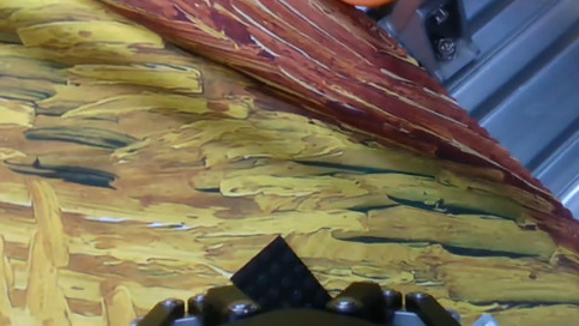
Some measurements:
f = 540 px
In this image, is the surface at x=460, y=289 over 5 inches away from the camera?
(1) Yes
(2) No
1
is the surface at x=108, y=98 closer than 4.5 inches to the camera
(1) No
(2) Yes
1
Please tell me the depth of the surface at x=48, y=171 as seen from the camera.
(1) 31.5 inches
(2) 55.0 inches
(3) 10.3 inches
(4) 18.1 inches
3
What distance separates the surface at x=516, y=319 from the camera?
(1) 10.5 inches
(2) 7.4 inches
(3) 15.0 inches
1
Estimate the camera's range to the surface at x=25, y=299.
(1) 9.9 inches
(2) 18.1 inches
1
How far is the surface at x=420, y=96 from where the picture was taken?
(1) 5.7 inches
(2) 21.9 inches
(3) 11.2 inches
3
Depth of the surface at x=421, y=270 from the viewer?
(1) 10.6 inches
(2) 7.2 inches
1
